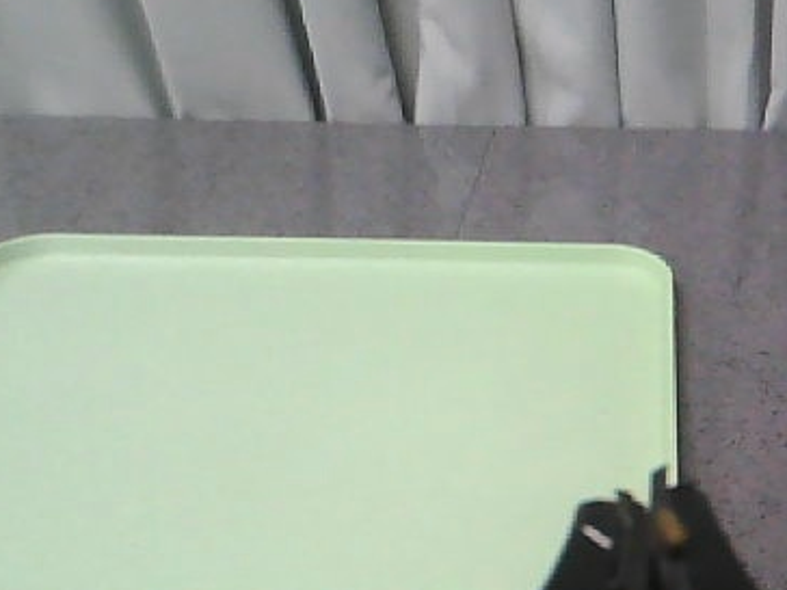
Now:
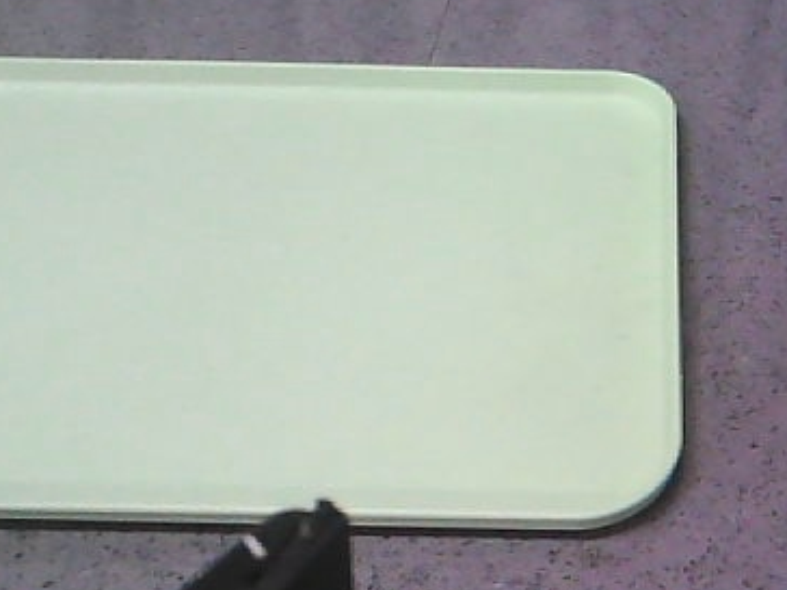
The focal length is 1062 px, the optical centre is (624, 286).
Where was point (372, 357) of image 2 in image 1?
[403, 487]
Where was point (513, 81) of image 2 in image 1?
[529, 254]
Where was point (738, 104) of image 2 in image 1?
[728, 275]
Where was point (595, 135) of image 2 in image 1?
[602, 299]
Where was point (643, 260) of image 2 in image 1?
[644, 405]
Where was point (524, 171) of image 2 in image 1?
[538, 330]
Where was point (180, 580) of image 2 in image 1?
out of view
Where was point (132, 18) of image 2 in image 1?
[193, 203]
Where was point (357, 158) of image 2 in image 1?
[391, 319]
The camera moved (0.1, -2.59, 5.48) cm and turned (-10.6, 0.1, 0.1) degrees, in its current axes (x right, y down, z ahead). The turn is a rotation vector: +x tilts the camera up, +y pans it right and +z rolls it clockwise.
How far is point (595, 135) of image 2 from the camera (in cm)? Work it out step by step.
Match in image 1: (602, 299)
Lens distortion: small
Without the rotation = (602, 299) rotated by (10.6, -0.1, -0.1) degrees = (600, 101)
Parallax in y = 101 − 135 = -34 px
Pixels from centre = 101 − 286 = -185 px
Depth = (focal length × move down − pixels from centre × move ahead) / parallax = (1062 × (-2.59) − (-185) × 5.48) / (-34) = (-2750.58 − (-1013.8)) / (-34) = -1736.78 / (-34) = 51.1 cm
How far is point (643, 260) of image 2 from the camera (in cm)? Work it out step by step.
Match in image 1: (644, 405)
Lens distortion: small
Without the rotation = (644, 405) rotated by (10.6, -0.1, -0.1) degrees = (642, 208)
Parallax in y = 208 − 260 = -52 px
Pixels from centre = 208 − 286 = -78 px
Depth = (focal length × move down − pixels from centre × move ahead) / parallax = (1062 × (-2.59) − (-78) × 5.48) / (-52) = (-2750.58 − (-427.44)) / (-52) = -2323.14 / (-52) = 44.7 cm
